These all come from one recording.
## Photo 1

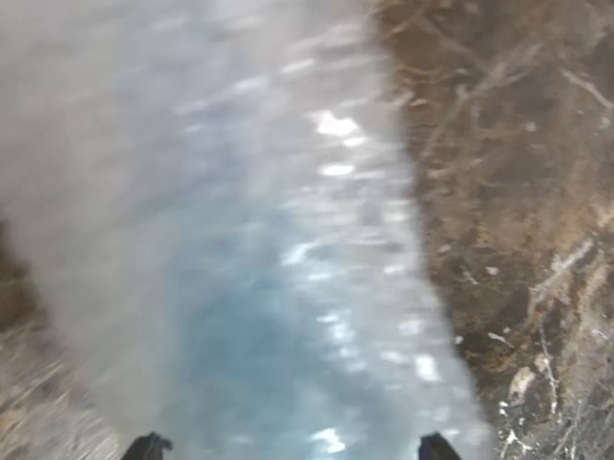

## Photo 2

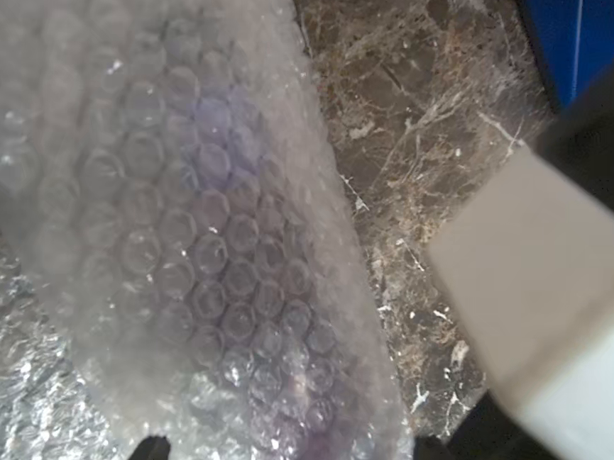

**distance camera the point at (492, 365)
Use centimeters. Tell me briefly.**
About 5.1 cm from the camera.

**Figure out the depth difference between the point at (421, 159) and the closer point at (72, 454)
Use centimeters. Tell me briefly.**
Something like 8.3 cm.

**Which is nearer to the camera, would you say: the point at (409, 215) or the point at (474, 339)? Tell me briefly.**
The point at (474, 339) is closer to the camera.

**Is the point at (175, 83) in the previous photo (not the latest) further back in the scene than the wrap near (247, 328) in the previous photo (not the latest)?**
No

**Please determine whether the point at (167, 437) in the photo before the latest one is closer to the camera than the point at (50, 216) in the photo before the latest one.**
No

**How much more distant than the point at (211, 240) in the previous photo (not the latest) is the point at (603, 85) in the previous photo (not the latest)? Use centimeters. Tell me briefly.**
My estimate is 6.8 cm.

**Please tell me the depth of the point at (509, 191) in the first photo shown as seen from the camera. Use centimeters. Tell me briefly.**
I'd say 19.6 cm.

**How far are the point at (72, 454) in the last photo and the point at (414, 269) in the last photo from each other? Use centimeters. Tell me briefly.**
The distance is about 16.7 cm.

